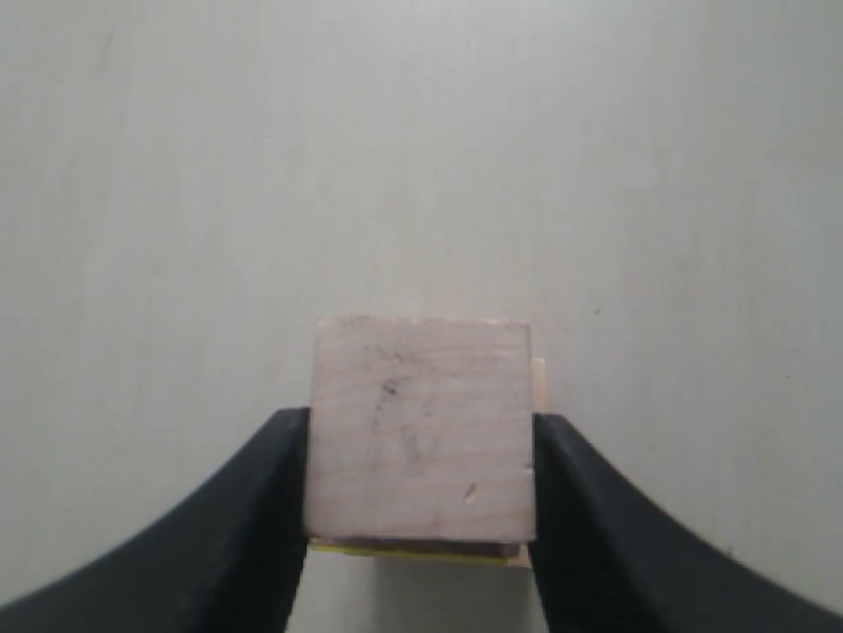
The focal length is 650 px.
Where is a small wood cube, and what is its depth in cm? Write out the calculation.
Location: (419, 445)
Opposite edges: (310, 426), (531, 432)
Apparent span = √((531 - 310)² + (432 - 426)²) = 221 px
Actual span ≈ 3.8 cm
Distance = focal length · actual span / apparent span = 650 · 3.8 / 221 = 11.2 cm
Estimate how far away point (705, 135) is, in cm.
38.1
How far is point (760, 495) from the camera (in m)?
0.320
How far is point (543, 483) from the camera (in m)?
0.091
